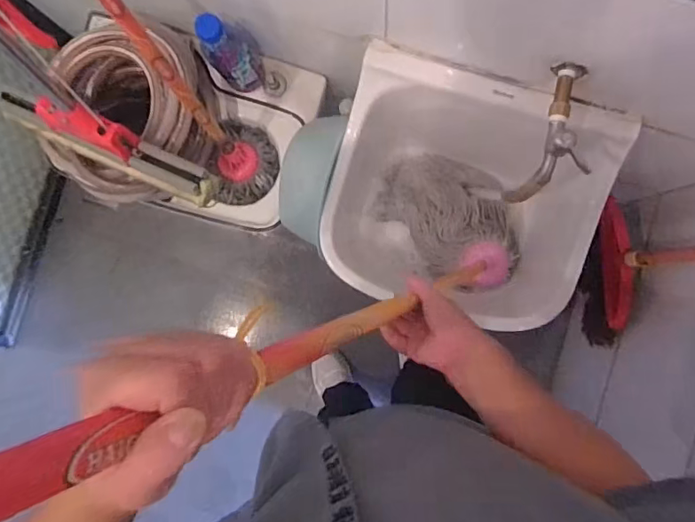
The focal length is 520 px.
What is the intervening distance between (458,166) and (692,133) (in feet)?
1.31

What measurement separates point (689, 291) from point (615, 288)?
0.448 ft

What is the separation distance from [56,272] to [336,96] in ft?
2.93

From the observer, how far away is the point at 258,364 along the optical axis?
0.30 metres

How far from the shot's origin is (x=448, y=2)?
24.22 inches

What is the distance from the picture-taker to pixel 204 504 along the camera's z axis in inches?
46.00

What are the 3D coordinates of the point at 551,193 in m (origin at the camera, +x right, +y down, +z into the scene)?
(0.353, -0.116, 0.885)

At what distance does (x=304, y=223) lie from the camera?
89.2cm

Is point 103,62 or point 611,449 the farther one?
point 103,62

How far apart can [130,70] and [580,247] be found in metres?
0.88

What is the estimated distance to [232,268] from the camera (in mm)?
1323

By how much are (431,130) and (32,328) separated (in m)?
1.14

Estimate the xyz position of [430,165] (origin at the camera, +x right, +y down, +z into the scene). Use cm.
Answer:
(16.1, -18.6, 100.4)

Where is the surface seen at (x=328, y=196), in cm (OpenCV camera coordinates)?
(-3.0, -10.4, 83.8)

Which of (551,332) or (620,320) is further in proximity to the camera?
(551,332)

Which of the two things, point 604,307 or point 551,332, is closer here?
point 604,307

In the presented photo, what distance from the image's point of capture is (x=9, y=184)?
3.988ft

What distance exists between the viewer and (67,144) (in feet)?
2.87

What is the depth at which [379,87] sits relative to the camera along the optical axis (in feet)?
2.48

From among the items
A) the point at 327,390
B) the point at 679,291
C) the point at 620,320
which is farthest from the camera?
the point at 327,390

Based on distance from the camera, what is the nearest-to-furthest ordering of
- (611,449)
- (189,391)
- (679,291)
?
1. (189,391)
2. (611,449)
3. (679,291)

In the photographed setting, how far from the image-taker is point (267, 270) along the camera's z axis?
4.139 feet

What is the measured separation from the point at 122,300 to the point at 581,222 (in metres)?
1.17
